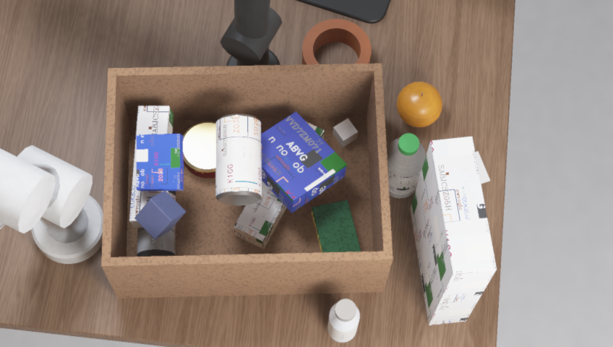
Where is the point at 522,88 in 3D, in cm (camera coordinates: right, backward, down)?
(50.0, -278.2, -19.7)

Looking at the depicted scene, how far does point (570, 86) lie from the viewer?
278.7cm

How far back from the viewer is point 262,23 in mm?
1719

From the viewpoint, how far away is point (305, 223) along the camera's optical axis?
184.9 cm

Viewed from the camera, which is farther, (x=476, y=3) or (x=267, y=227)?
(x=476, y=3)

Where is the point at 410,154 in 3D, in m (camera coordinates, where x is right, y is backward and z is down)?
(0.151, -1.736, -0.028)

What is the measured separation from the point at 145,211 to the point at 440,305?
437mm

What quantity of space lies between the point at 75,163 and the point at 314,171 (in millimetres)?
387

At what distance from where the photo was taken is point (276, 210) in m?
1.814

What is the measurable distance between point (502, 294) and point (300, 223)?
0.893 metres

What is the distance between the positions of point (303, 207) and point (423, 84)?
0.268m

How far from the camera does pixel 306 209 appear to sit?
1.857 m

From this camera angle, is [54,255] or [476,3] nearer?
[54,255]

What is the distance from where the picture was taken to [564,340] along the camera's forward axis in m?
2.572

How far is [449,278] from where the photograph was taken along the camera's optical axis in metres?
1.567

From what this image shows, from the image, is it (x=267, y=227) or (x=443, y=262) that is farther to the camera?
(x=267, y=227)

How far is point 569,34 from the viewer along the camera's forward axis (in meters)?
2.835
